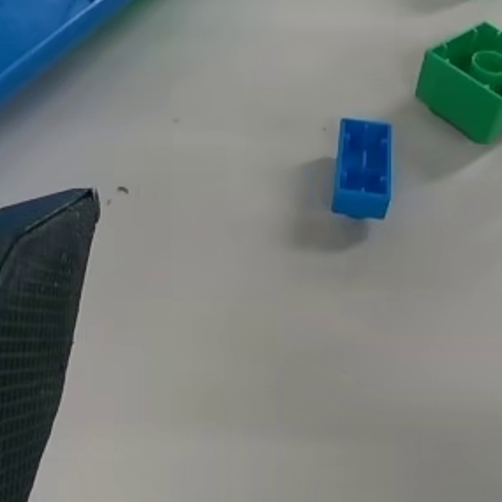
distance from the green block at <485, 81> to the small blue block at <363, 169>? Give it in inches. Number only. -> 2.1
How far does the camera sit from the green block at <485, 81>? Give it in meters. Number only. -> 0.214
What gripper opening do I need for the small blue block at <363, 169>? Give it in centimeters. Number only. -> 1.5
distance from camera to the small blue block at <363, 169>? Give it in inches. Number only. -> 7.6
